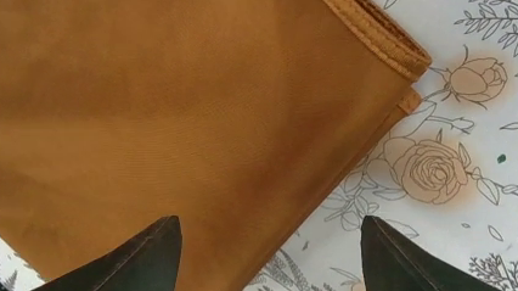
- the cloth at x=134, y=54 lateral displacement from the jaws (centimeters; positive means left): 7
- forward reach from the jaw tips to the cloth at x=134, y=54 (centimeters): 10
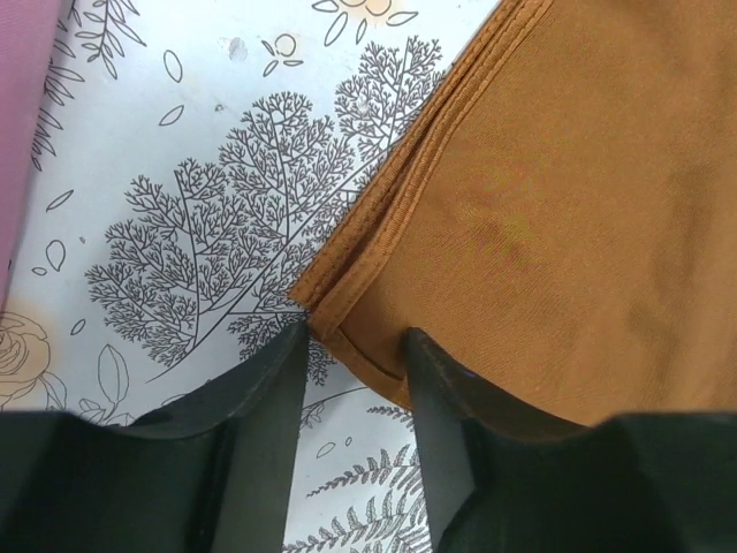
- the pink cloth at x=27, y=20 lateral displacement from the jaws (centimeters; count left as positive): 7
